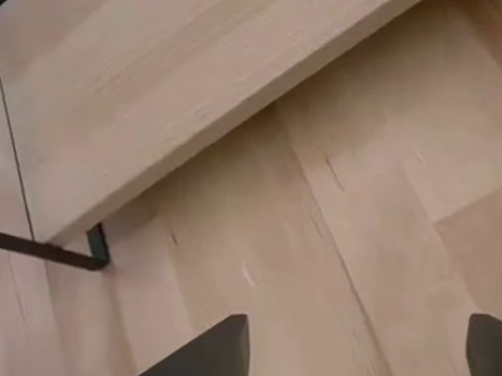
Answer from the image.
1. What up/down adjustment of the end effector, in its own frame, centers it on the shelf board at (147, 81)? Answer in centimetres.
5.0 cm up
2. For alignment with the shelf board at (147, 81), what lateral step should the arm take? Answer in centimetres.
10.4 cm to the left
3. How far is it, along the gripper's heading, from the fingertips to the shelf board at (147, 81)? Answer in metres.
0.175 m
